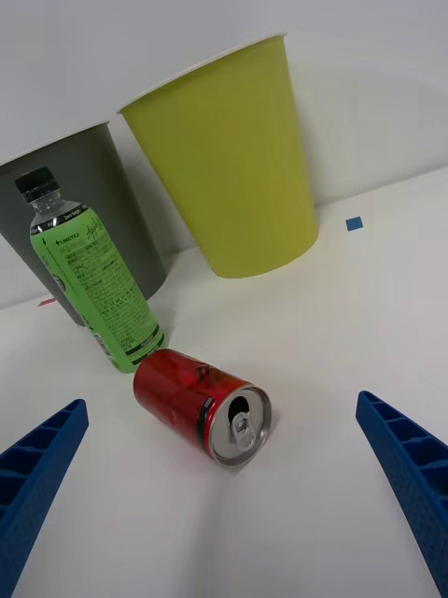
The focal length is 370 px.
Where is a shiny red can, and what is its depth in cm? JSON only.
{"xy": [199, 405], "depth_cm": 22.5}
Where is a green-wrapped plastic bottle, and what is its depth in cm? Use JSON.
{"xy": [91, 273], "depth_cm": 32.6}
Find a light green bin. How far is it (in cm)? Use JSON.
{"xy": [234, 158], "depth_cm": 38.1}
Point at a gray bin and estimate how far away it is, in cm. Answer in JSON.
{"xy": [123, 206], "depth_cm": 48.5}
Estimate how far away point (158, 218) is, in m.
0.632
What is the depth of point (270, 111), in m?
0.371
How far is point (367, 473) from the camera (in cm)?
20.3
